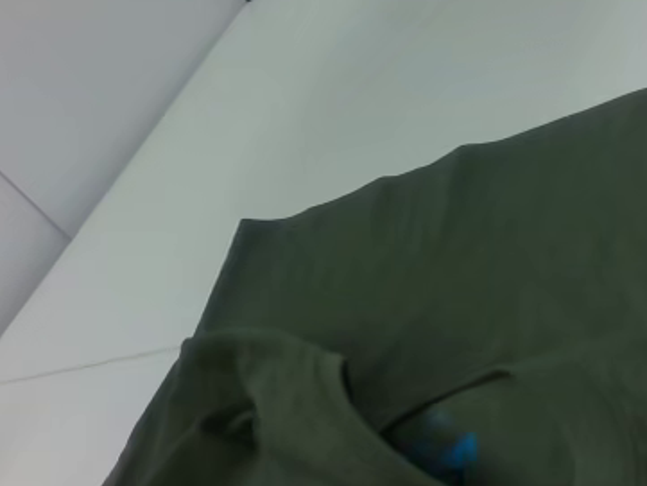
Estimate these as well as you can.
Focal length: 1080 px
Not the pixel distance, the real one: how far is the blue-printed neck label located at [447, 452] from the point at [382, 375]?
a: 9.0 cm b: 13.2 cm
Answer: a
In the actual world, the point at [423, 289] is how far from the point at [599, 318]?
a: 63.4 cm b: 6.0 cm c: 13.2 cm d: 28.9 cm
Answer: c
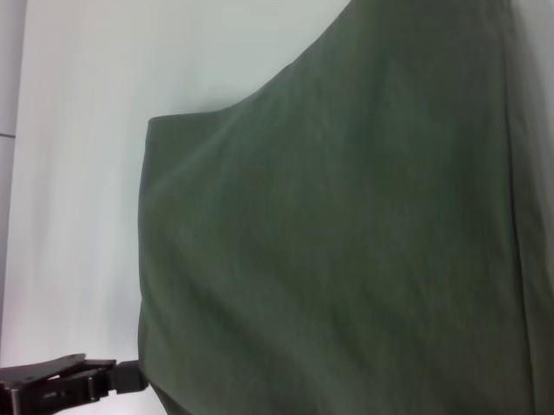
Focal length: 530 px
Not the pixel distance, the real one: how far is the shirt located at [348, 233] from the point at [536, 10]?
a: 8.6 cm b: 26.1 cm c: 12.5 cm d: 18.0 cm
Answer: c
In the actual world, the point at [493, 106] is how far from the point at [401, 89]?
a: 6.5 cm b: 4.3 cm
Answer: b
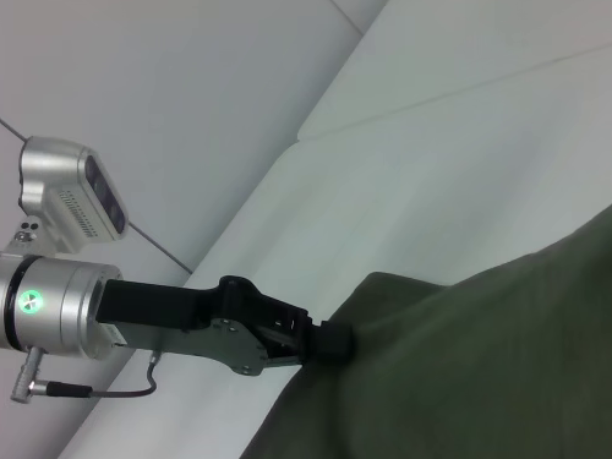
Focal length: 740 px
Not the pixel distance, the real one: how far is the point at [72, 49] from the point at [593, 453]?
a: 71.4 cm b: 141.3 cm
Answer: a
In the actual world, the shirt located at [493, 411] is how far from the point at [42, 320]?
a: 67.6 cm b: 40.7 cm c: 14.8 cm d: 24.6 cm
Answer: d
